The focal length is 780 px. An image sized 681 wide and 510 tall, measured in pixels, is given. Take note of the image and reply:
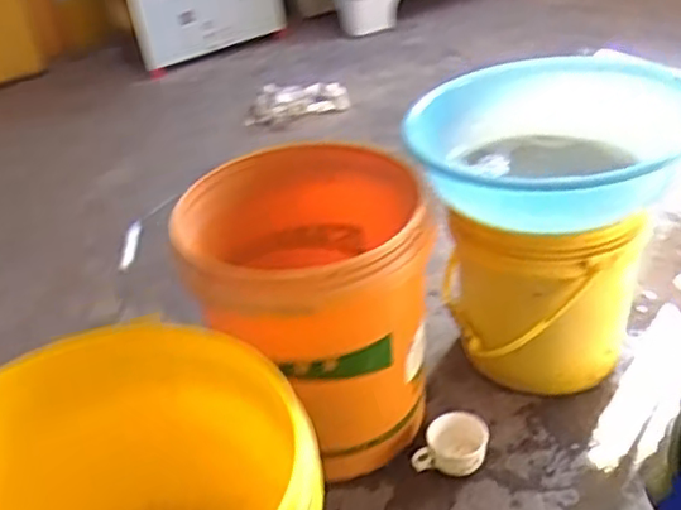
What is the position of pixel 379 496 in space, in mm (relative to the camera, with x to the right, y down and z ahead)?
(48, 294, 955)

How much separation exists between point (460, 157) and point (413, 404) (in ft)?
1.11

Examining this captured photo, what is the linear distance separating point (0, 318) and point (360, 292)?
0.80 metres

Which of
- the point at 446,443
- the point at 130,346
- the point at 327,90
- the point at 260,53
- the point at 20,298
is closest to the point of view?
the point at 130,346

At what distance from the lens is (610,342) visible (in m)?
1.08

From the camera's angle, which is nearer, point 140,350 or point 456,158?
point 140,350

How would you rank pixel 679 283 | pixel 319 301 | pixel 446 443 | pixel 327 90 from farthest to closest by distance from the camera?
pixel 327 90, pixel 679 283, pixel 446 443, pixel 319 301

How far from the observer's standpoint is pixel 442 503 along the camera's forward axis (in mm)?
939

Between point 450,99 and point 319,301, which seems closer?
point 319,301

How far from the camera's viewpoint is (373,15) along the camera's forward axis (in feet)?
7.37

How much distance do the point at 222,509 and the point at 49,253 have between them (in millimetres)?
1038

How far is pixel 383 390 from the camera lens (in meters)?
0.95

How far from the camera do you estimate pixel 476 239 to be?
1.01 metres

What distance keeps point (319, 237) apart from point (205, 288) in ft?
1.09

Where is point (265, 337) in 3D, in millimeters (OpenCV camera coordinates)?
(-79, 88, 830)

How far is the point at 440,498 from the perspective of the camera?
94.6 cm

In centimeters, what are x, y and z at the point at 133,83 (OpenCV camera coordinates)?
(-54.6, -45.1, 206.0)

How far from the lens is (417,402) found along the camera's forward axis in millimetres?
991

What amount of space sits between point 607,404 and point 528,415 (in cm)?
10.7

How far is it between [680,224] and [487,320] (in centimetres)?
50.2

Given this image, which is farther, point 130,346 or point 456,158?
point 456,158

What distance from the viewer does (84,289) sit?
1369mm

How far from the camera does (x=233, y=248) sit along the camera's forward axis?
101.9cm
